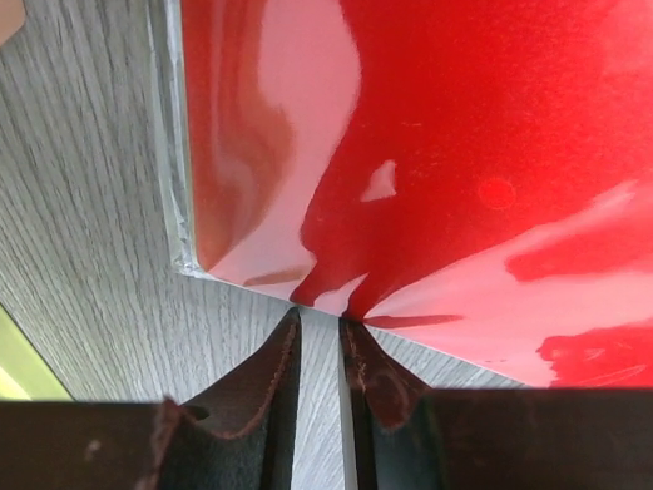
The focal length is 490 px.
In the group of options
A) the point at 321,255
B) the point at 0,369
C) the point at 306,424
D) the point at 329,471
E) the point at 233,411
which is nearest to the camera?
the point at 233,411

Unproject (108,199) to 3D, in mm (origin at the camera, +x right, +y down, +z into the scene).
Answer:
(-55, -11, 124)

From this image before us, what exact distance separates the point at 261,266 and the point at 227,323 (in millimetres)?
37

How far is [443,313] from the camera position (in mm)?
143

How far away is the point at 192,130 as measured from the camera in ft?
0.338

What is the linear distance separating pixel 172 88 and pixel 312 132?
2.8 centimetres

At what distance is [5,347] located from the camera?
19.0cm

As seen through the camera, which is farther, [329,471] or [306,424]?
[329,471]

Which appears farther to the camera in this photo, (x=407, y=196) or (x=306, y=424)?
(x=306, y=424)

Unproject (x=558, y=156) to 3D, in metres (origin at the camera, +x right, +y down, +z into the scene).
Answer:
(0.046, -0.018, 0.097)

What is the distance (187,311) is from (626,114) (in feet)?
0.433

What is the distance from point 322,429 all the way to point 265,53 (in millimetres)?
184

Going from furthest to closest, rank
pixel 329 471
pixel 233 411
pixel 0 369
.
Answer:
pixel 329 471
pixel 0 369
pixel 233 411

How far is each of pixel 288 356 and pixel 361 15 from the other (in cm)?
6.7

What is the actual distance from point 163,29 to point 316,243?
6.1cm

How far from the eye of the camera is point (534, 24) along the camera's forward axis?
0.259 feet

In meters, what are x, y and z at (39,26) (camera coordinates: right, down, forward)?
(-0.051, -0.039, 0.089)

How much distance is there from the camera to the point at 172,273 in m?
0.145

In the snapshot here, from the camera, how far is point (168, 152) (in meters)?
0.108

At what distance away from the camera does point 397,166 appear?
0.344 feet

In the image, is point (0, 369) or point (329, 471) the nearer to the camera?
point (0, 369)

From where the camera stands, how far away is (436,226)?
0.117 metres

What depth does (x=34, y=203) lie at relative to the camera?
130 mm
